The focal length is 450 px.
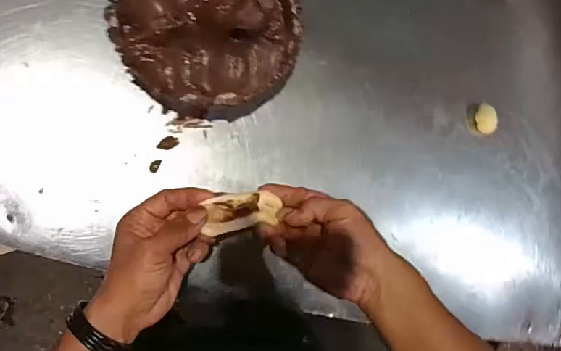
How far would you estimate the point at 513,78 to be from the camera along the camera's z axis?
1.952 ft

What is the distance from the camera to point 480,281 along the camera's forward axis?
548mm

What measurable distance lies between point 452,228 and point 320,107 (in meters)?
0.226

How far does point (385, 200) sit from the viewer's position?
19.93 inches

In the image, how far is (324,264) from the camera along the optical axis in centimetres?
38.0

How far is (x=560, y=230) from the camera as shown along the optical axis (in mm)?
619

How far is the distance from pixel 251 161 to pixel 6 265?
38.30 inches

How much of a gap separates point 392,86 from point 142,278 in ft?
1.206

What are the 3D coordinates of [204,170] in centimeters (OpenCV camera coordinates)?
(-7.6, -0.5, 44.7)

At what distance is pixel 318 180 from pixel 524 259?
14.05 inches

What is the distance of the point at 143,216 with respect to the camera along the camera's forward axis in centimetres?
35.2

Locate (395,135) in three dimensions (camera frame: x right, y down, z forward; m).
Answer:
(0.138, -0.048, 0.519)

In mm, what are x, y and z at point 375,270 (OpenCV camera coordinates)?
(81, 78, 366)

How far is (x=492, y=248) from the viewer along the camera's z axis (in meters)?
0.559

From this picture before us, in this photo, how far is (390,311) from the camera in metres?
0.355

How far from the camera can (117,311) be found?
0.311 metres
